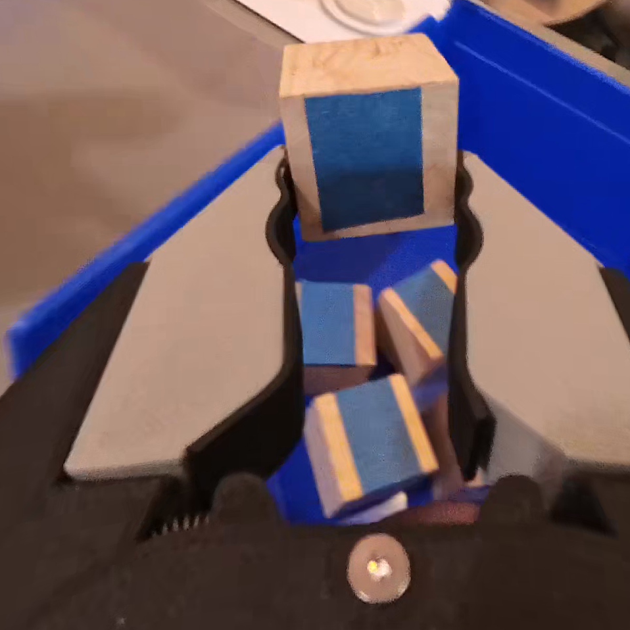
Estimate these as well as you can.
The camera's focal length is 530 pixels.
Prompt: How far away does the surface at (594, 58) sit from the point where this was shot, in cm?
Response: 45.1 centimetres.

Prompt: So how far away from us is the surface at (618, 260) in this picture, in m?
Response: 0.329 metres.

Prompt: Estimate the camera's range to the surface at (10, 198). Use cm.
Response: 28.7 centimetres.

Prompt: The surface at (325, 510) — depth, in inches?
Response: 9.1 inches.

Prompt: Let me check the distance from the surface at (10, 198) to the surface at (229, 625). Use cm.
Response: 29.1 centimetres.

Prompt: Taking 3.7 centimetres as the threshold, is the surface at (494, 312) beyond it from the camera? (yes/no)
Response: Yes.

